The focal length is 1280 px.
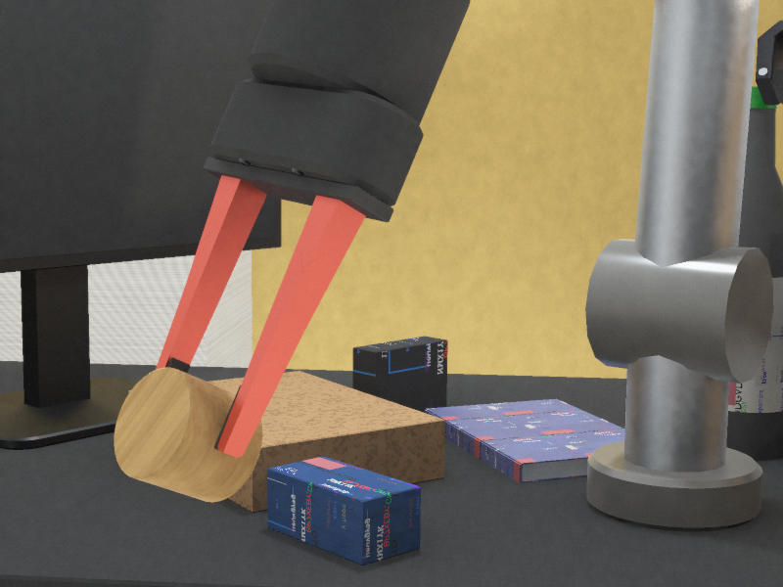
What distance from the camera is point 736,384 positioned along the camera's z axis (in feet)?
3.398

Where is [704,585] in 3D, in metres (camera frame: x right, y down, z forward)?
(0.185, 0.173, 0.760)

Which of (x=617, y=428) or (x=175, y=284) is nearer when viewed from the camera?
(x=617, y=428)

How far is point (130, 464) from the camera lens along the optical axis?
49.1 centimetres

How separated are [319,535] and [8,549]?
0.197m

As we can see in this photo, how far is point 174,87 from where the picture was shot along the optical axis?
1.224 meters

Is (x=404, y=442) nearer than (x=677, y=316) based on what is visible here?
No

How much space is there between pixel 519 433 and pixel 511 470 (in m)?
0.080

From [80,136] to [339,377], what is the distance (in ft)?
1.257

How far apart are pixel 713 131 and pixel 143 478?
1.690ft

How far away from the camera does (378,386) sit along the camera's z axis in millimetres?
1137

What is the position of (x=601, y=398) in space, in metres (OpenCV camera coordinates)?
(0.208, 0.104, 1.269)

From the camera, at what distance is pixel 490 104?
4605 millimetres

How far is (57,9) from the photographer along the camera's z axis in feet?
3.677

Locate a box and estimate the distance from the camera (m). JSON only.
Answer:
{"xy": [344, 509], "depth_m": 0.796}

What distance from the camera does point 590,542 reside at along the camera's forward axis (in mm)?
836

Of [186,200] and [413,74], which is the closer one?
[413,74]

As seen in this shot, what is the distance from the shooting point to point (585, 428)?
1082 mm
